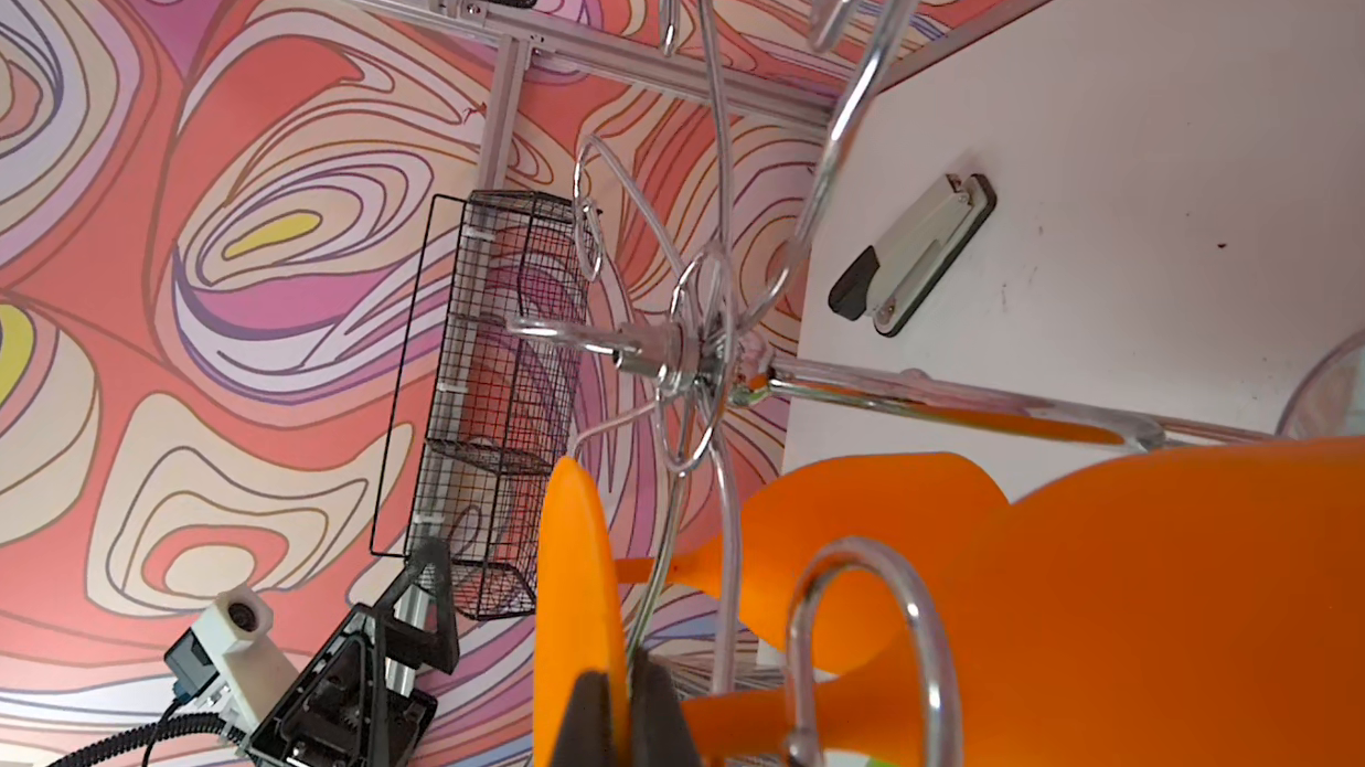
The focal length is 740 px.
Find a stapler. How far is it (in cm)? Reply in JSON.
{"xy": [899, 265], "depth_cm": 60.7}
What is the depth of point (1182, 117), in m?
0.425
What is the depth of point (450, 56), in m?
0.826
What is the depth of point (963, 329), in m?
0.572
